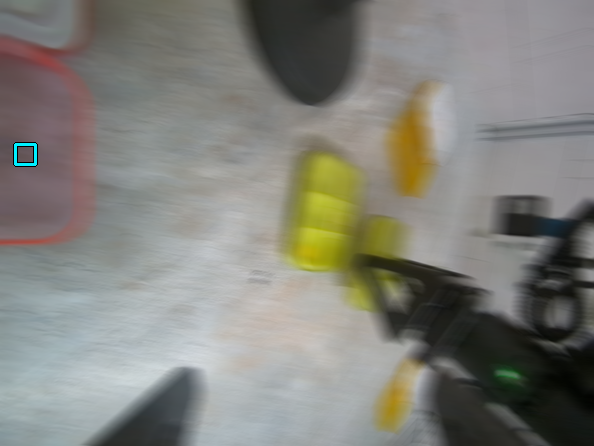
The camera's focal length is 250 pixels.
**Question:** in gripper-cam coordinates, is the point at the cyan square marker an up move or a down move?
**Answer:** Up.

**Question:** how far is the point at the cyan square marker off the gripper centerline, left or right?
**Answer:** Left: 118 mm.

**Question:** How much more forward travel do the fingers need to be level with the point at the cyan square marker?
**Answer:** 43 mm.

